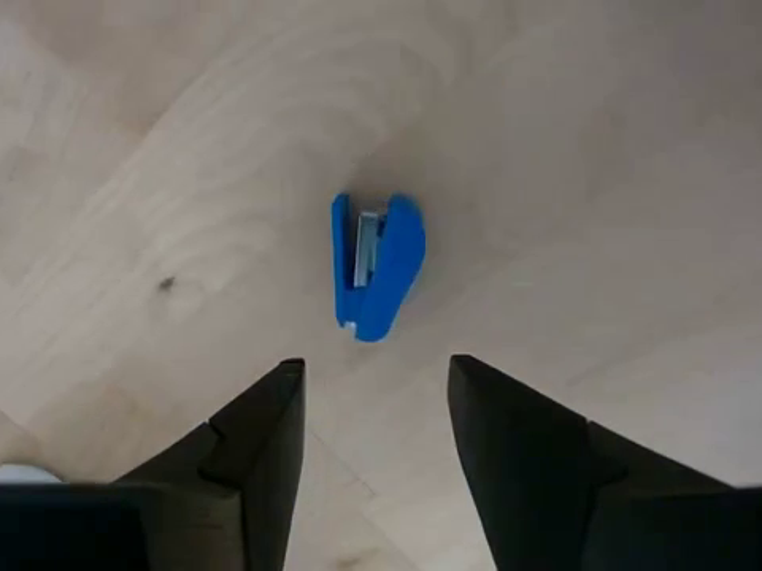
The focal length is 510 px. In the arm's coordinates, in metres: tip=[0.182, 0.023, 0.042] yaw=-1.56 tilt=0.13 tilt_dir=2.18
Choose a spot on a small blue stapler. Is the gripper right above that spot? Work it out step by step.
Small blue stapler: at (378, 246)
Spot straight below the gripper: (380, 309)
Gap right in the image: about -0.001 m
Gap up in the image: about 0.017 m
Image right, in the arm's axes = (cos(yaw), sin(yaw)) = (cos(-1.56), sin(-1.56)) = (0.011, -1.000)
Image up, in the arm's axes = (-sin(yaw), cos(yaw)) = (1.000, 0.011)
Move = gap right * image right + gap up * image up = -0.001 * (0.011, -1.000) + 0.017 * (1.000, 0.011) = (0.017, 0.001) m
Goal = tip + move = (0.182, 0.023) + (0.017, 0.001) = (0.199, 0.024) m
Distance to move = sqrt(0.017^2 + 0.001^2) = 0.017 m
Lined up (within 0.02 m)? 0.017 < 0.02, so yes
